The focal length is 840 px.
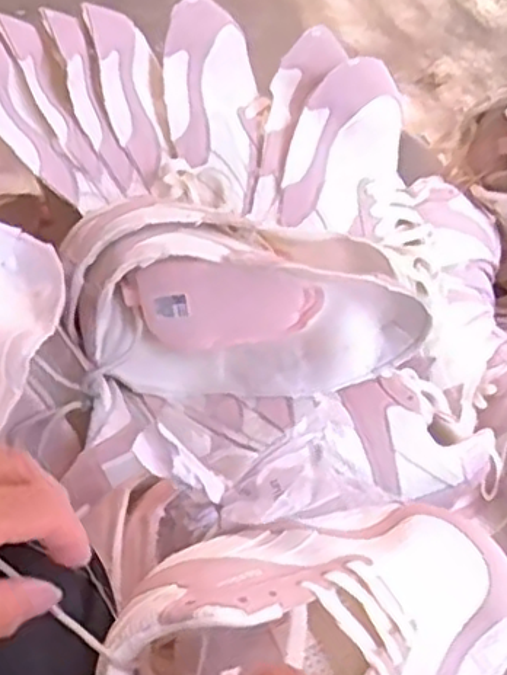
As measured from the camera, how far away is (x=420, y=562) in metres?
0.421

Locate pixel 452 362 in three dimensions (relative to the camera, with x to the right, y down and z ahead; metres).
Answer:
(0.176, 0.023, 0.755)

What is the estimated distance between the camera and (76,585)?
1.254 feet

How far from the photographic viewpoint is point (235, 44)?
2.096 ft

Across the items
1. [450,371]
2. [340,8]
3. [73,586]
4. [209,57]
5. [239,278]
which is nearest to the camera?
[73,586]

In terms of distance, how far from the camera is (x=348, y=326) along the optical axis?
0.586 metres

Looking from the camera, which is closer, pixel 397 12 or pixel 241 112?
pixel 241 112

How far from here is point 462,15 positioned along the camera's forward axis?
1.255 metres

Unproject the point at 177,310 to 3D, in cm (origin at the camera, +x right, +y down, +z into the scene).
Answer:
(-5.4, -1.9, 58.5)

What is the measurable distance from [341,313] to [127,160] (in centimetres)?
18.8

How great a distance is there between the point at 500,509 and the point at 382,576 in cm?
34.1

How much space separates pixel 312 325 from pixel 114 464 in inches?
6.72

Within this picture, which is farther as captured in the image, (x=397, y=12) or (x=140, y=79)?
(x=397, y=12)

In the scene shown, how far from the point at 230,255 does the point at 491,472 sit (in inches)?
10.60

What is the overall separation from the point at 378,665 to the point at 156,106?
41.2 cm

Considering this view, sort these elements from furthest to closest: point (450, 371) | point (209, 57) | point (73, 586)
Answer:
point (450, 371) > point (209, 57) > point (73, 586)

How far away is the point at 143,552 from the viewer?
457 millimetres

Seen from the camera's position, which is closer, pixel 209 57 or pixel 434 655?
pixel 434 655

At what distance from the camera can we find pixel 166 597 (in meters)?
0.380

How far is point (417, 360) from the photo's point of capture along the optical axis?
0.752 metres

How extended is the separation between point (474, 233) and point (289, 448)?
456 millimetres

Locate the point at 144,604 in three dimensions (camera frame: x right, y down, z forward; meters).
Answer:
(-0.050, 0.124, 0.383)

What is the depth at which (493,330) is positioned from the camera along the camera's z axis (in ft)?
2.561
